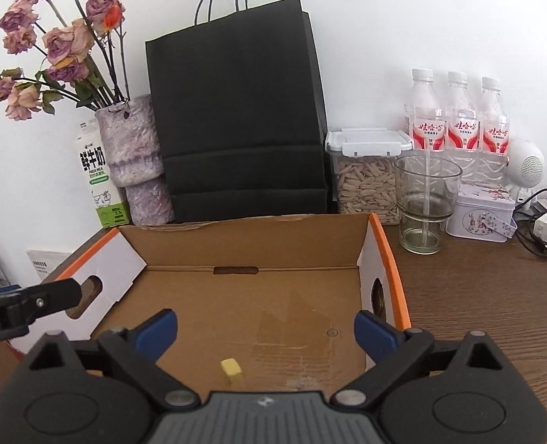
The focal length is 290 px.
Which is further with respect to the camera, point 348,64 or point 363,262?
point 348,64

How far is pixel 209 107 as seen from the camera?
38.4 cm

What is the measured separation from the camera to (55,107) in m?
0.56

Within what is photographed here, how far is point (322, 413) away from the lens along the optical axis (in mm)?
49

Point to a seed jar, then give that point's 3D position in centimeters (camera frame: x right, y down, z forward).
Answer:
(368, 181), at (12.8, -5.6, 37.8)

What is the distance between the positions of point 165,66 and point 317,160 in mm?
268

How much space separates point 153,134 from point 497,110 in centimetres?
56.9

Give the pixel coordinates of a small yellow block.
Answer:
(231,370)

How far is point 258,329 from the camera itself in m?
0.26

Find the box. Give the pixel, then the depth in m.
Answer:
(251, 247), 0.337 m

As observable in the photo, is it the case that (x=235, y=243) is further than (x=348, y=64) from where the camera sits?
No

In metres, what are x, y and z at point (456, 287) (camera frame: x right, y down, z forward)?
(0.203, 0.068, 0.268)

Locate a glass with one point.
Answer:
[426, 204]

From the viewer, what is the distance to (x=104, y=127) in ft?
1.36

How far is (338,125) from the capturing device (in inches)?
18.01

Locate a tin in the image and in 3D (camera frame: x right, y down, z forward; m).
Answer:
[481,213], at (0.284, -0.017, 0.322)

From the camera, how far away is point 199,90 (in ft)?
1.24

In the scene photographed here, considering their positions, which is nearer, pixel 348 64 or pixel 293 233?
pixel 293 233

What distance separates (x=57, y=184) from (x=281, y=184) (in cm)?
71.5

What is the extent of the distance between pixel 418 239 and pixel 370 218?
96 mm

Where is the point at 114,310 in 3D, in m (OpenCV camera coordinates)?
(-0.195, 0.106, 0.305)

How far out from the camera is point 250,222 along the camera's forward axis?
0.32 metres
